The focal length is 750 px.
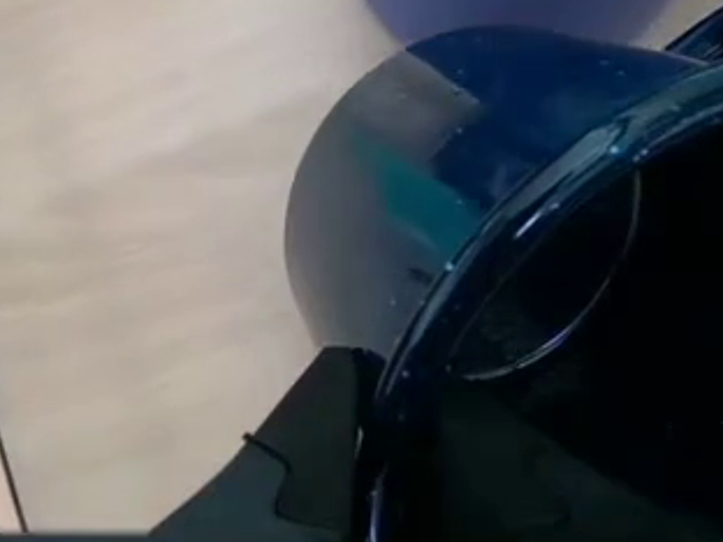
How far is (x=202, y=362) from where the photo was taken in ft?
0.716

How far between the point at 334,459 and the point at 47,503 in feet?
0.575

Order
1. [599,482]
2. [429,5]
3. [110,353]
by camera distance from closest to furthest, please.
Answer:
1. [599,482]
2. [429,5]
3. [110,353]

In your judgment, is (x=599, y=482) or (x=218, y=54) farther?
(x=218, y=54)

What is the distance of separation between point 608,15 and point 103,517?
0.193 meters

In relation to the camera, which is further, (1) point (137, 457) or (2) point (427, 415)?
(1) point (137, 457)

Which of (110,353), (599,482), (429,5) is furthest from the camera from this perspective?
(110,353)

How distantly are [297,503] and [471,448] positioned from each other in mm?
20

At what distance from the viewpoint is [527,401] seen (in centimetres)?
15.8

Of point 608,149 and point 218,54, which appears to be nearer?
point 608,149

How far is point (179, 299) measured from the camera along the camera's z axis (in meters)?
0.221

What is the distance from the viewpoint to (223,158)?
227 mm

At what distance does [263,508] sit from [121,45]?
20.7 cm

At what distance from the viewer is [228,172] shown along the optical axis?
0.743 ft

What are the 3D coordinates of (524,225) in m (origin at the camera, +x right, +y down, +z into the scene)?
(0.017, -0.005, 0.079)

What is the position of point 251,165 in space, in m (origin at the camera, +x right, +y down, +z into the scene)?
(-0.034, -0.032, 0.226)

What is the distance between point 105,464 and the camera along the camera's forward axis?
21.4 centimetres

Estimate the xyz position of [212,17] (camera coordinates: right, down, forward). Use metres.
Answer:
(-0.048, -0.081, 0.234)

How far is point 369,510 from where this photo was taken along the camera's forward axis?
8.6 cm

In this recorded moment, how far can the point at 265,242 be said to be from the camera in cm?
22.3

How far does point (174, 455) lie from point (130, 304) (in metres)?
0.046

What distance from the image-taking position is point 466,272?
0.081 metres
